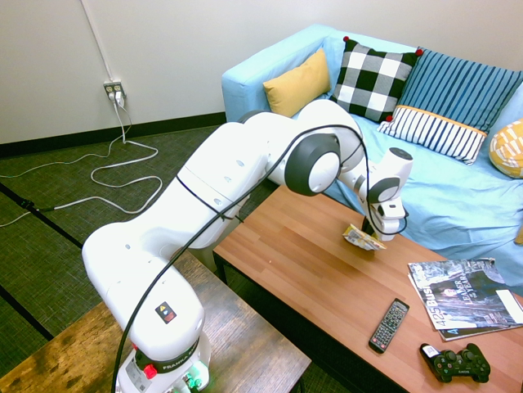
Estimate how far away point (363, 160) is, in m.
0.649
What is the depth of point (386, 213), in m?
0.888
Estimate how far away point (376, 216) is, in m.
0.960
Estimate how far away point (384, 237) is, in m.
0.920
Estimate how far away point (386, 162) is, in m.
0.829
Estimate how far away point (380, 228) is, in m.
0.937
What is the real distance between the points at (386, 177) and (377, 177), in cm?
2.3
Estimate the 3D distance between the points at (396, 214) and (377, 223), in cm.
7.9
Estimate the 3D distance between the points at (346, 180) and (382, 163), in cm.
10.1
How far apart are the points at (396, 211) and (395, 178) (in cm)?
11.9
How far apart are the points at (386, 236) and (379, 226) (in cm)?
3.7
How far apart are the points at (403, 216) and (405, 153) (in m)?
0.179
